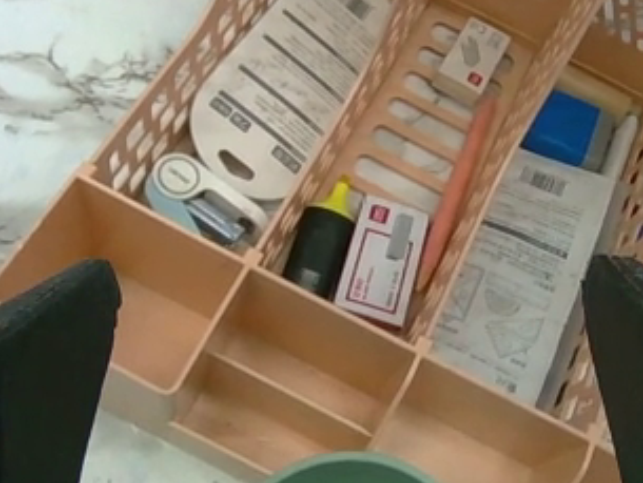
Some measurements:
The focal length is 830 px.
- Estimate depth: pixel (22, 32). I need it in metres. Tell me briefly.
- It's about 0.483 m away.
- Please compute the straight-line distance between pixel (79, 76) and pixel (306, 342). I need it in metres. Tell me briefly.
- Looks like 0.211 m.
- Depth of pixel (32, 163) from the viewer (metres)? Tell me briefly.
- 0.449 m or so.
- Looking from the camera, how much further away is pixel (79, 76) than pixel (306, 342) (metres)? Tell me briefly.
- Approximately 0.088 m.
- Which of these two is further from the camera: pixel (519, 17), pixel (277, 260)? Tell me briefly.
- I'd go with pixel (519, 17).
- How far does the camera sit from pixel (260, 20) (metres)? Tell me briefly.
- The camera is 0.467 m from pixel (260, 20).
